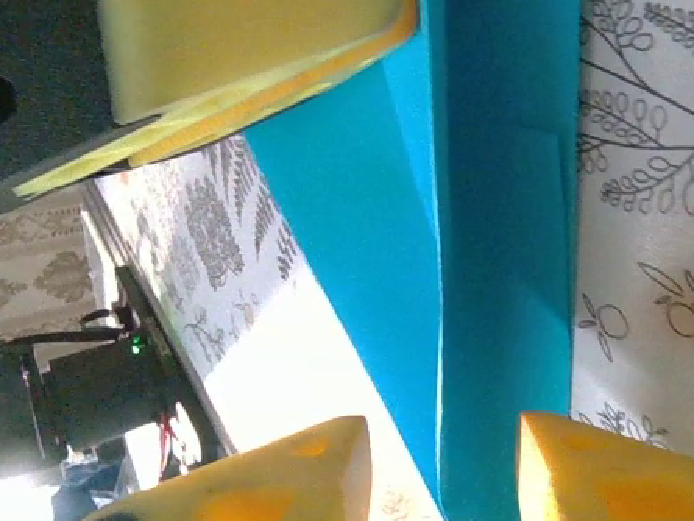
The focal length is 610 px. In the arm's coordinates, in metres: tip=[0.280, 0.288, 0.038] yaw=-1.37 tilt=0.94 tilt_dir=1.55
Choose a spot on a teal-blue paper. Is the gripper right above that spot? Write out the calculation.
Teal-blue paper: pixel (471, 320)
Going straight down, the gripper lands at: (547, 392)
Gap right in the image ≈ -0.011 m
Gap up in the image ≈ 0.012 m
Image right, in the arm's axes = (cos(yaw), sin(yaw)) = (cos(-1.37), sin(-1.37)) = (0.199, -0.980)
Image up, in the arm's axes = (-sin(yaw), cos(yaw)) = (0.980, 0.199)
Move = gap right · image right + gap up · image up = -0.011 · (0.199, -0.980) + 0.012 · (0.980, 0.199) = (0.010, 0.013) m
Target = tip + move = (0.280, 0.288) + (0.010, 0.013) = (0.290, 0.301) m
Distance to move = √(0.010² + 0.013²) = 0.016 m
Lined up (within 0.02 m)? 0.016 < 0.02, so yes
